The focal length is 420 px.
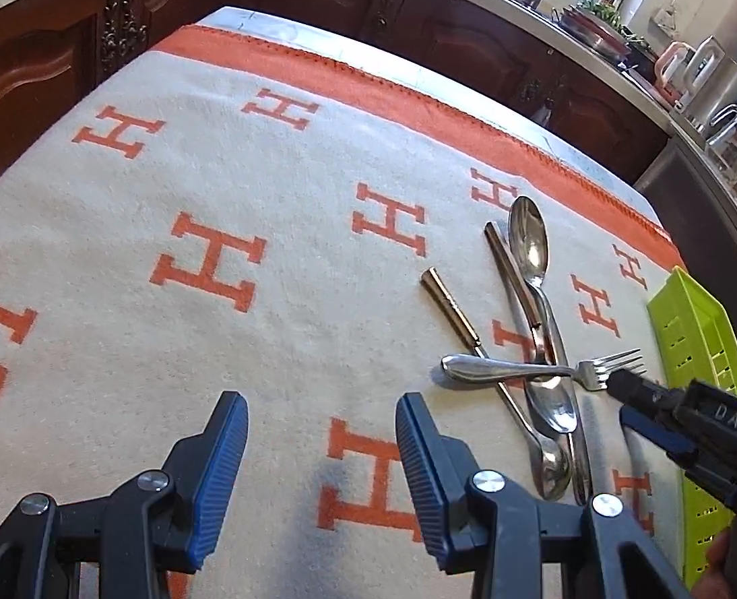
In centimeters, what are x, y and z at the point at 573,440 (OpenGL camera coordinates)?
(11.3, -7.6, -19.7)

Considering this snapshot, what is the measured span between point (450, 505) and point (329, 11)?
86.3 centimetres

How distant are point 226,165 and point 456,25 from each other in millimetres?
731

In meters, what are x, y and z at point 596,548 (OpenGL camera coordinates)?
(0.042, -0.043, -0.055)

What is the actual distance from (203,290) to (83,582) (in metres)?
0.128

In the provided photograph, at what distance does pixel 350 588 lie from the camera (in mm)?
122

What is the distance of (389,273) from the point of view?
21.4cm

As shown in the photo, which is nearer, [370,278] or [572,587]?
[572,587]

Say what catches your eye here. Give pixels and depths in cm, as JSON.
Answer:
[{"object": "large spoon", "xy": [529, 243], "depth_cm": 25.8}, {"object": "fork", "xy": [537, 368], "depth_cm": 20.9}]

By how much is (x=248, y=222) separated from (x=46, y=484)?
15.1 cm

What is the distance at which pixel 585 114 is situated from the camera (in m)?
0.823

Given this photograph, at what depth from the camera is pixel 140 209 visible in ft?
0.578

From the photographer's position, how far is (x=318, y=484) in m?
0.141

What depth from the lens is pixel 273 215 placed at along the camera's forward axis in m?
0.206

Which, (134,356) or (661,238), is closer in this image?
(134,356)

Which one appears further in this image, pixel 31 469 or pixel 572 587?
pixel 31 469

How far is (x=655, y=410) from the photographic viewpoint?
162 millimetres

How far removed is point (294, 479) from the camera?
0.138m
